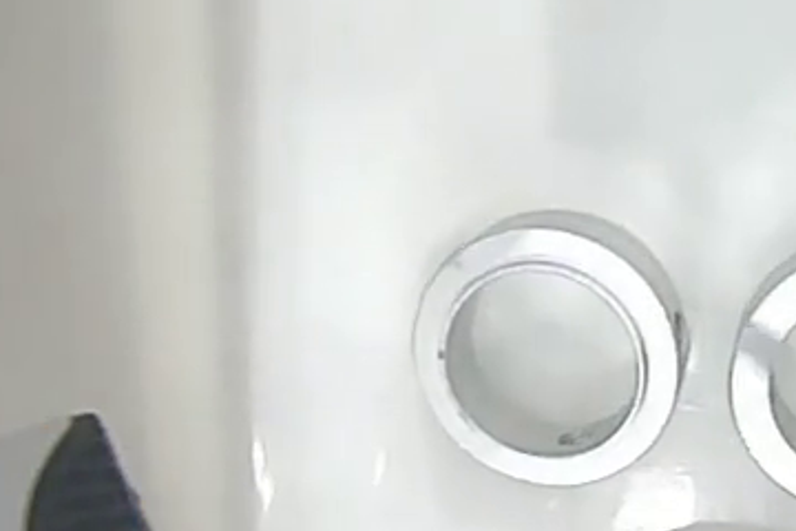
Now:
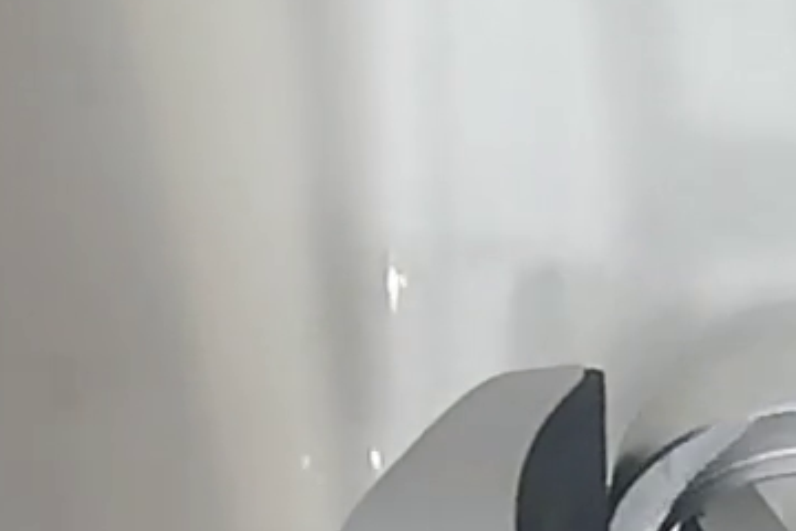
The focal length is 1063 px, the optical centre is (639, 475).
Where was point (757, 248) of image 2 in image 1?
[484, 137]
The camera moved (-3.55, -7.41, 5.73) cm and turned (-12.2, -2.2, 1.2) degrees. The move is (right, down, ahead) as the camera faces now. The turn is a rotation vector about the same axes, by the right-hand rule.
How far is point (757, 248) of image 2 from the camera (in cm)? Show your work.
In image 1: (484, 137)
Lens distortion: small
With the camera's turn undone = (484, 137) rotated by (12.2, 2.2, -1.2) degrees = (502, -129)
Parallax in y = -129 - 248 = -377 px
Pixels from centre = -129 - 475 = -604 px
Depth = (focal length × move down - pixels from centre × move ahead) / parallax = (1063 × (-7.41) - (-604) × 5.73) / (-377) = (-7876.83 - (-3460.92)) / (-377) = -4415.91 / (-377) = 11.7 cm
